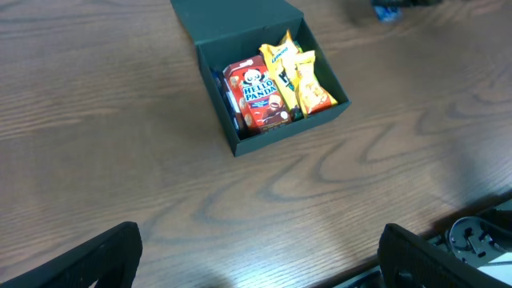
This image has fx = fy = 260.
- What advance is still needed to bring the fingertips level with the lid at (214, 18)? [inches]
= 17.0
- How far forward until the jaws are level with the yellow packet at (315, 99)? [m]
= 0.351
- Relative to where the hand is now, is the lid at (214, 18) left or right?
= left
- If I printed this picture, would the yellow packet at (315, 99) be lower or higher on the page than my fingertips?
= higher
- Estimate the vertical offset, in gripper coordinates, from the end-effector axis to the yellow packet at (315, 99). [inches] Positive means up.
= -2.0
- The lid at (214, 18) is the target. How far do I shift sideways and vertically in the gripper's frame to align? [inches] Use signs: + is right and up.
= [-3.0, 2.7]
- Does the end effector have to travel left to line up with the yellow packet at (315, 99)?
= no
